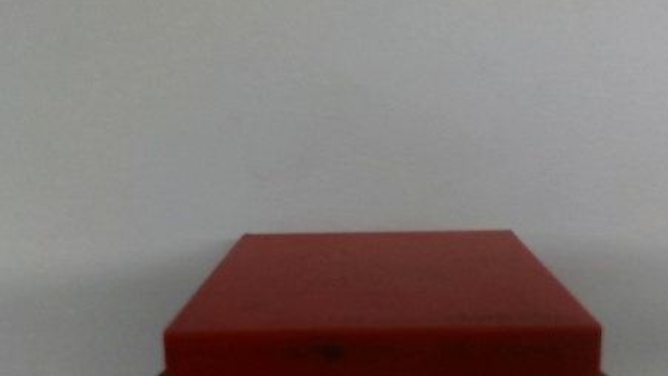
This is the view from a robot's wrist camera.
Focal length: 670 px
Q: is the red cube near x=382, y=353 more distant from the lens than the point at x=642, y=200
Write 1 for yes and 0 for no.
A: 0
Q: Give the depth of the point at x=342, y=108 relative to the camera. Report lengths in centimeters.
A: It's roughly 12.4 cm from the lens.
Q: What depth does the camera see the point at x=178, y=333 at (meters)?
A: The point at x=178, y=333 sits about 0.078 m away.
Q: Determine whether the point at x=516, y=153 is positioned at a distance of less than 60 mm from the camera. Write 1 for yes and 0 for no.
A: 0
